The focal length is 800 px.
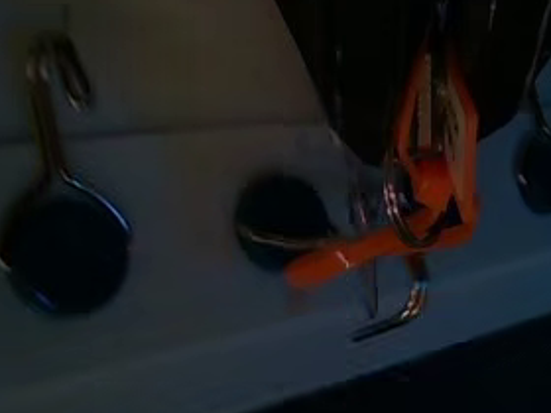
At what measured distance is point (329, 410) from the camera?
0.503ft

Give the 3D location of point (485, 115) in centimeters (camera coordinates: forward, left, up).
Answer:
(9.0, -2.4, 1.0)

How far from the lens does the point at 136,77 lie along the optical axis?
134 millimetres

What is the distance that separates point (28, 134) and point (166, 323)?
1.48 inches

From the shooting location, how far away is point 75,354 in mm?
128

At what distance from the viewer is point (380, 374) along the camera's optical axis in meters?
0.16

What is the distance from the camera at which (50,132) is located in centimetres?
12.8

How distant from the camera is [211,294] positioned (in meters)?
0.14

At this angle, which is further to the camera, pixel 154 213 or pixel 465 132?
pixel 154 213

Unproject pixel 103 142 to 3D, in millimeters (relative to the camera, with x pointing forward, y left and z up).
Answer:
(131, 27, 10)

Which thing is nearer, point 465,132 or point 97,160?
point 465,132

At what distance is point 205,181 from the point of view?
0.458ft

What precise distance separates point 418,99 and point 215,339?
7.0cm

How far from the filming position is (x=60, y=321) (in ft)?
0.42

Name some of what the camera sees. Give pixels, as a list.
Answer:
- orange-tagged keys (410, 170)

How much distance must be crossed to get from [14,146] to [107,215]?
17 millimetres

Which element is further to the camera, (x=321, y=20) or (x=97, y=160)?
(x=97, y=160)
